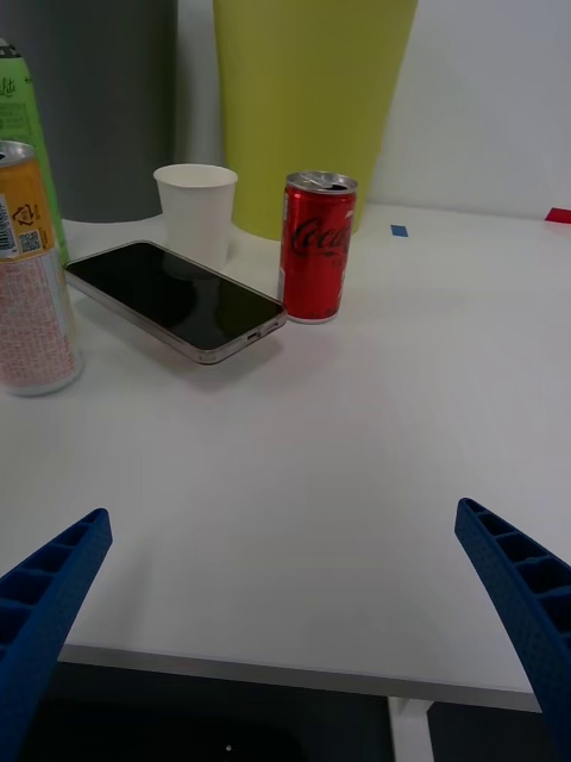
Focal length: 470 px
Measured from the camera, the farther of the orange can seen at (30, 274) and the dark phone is the dark phone.
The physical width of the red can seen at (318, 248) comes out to 5.2 centimeters.
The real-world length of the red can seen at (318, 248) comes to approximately 11.1 centimeters.
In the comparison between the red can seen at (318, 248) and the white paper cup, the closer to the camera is the red can.
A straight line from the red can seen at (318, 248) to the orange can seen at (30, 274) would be 18.7 centimeters long.
